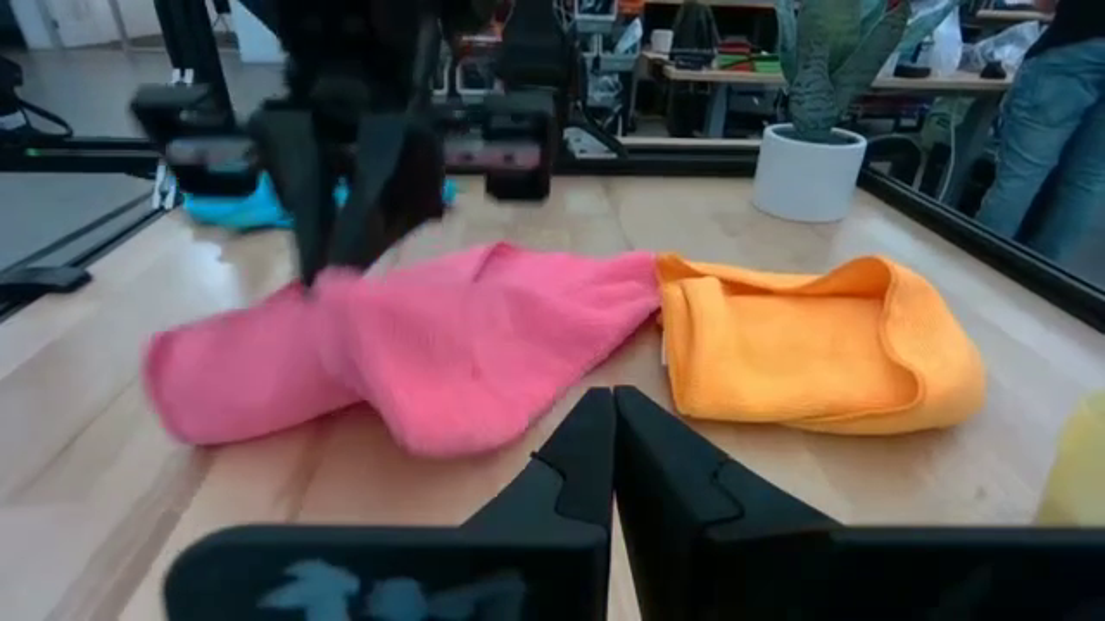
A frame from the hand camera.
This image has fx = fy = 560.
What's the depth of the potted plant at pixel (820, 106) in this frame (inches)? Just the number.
20.2
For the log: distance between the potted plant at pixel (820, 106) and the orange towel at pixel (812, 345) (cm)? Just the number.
31.6
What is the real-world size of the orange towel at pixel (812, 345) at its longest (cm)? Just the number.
15.8
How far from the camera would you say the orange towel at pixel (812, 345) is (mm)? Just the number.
302
